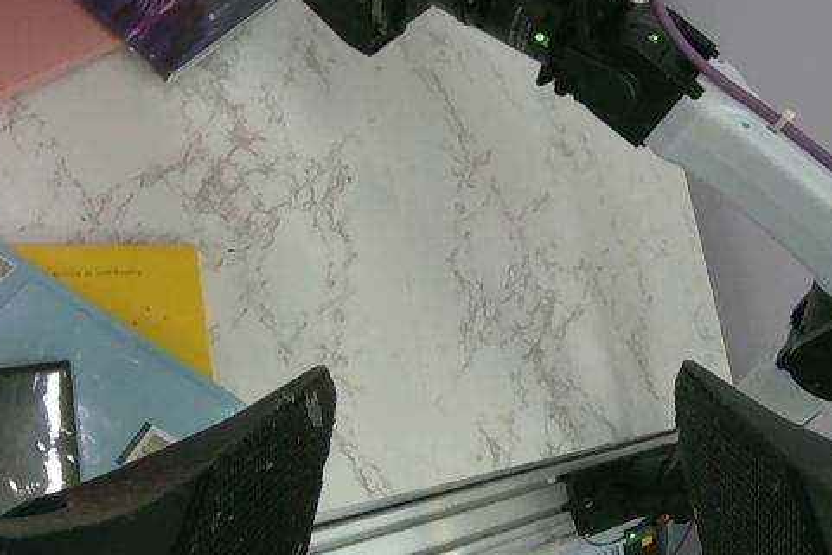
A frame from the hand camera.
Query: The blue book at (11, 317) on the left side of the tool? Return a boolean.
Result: true
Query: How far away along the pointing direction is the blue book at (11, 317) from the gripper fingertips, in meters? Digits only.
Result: 0.189
